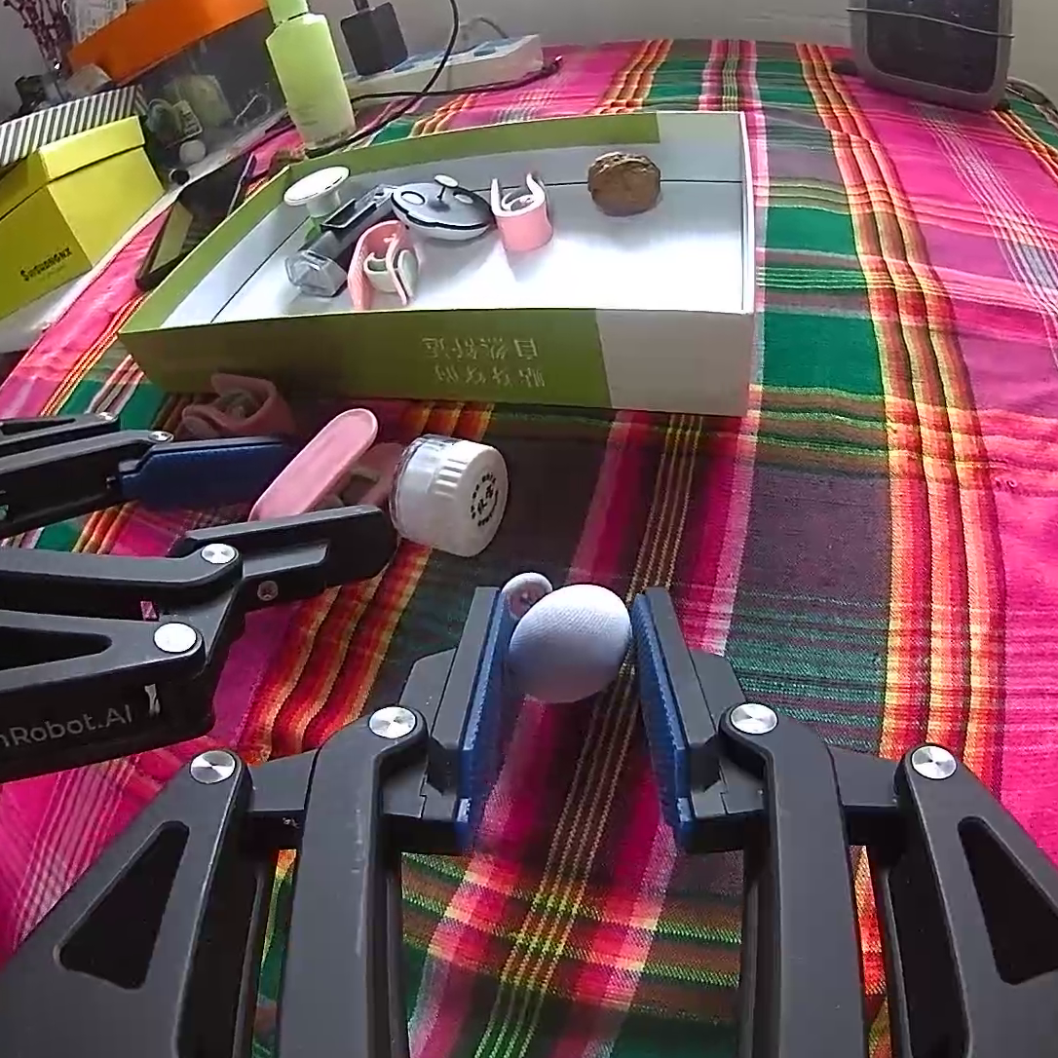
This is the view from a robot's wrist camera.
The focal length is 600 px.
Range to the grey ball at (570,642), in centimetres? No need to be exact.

Approx. 11 centimetres.

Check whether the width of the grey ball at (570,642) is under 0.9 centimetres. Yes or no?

No.

